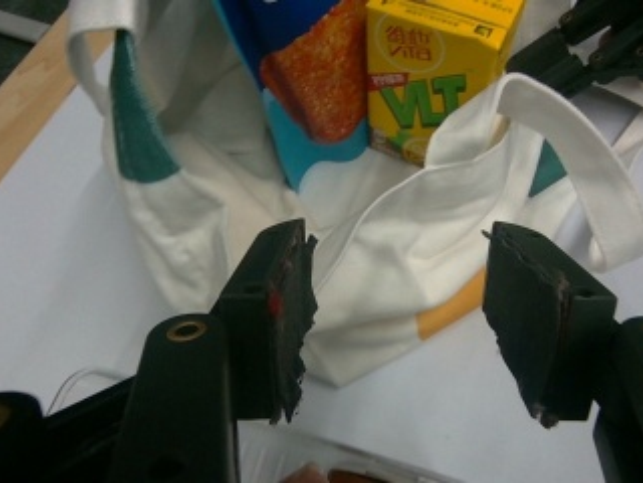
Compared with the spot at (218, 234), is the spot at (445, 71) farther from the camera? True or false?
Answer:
True.
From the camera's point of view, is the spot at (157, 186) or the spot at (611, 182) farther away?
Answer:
The spot at (611, 182) lies farther out.
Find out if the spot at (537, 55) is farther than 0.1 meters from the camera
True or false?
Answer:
True.
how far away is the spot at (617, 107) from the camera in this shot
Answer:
About 0.281 meters.
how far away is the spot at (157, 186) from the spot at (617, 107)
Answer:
About 0.297 meters apart.
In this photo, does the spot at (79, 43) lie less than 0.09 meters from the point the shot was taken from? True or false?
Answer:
False.
